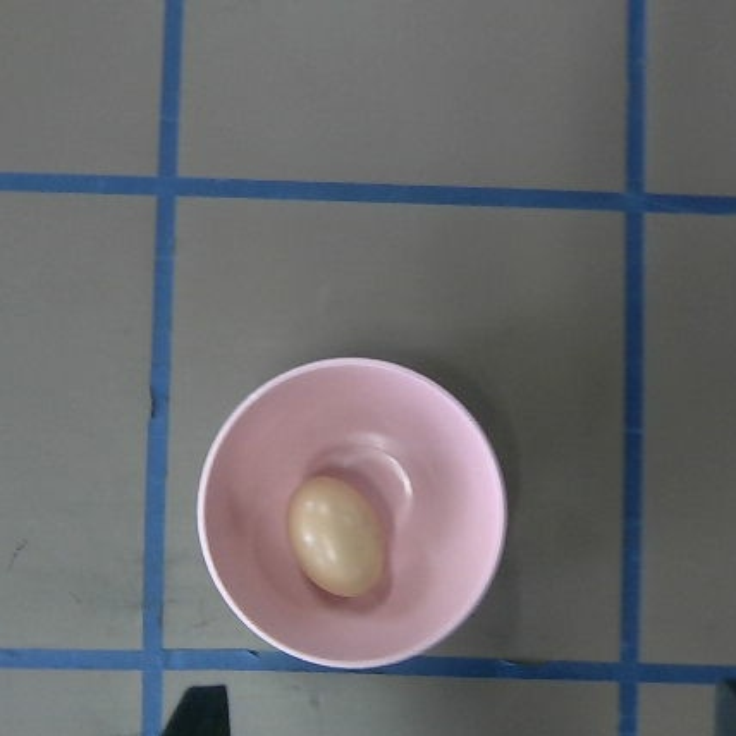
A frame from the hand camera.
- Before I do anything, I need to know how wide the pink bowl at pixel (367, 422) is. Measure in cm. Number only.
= 13.5
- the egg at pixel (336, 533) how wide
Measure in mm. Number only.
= 57
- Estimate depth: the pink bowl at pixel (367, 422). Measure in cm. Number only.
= 39.6
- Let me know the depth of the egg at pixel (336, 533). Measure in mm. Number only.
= 373
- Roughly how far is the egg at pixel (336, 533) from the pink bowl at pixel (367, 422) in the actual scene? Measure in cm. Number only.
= 5.9
